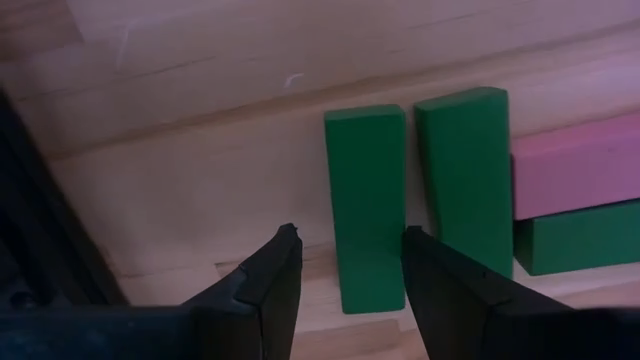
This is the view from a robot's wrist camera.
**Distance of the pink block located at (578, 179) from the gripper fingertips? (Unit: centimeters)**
7.2 cm

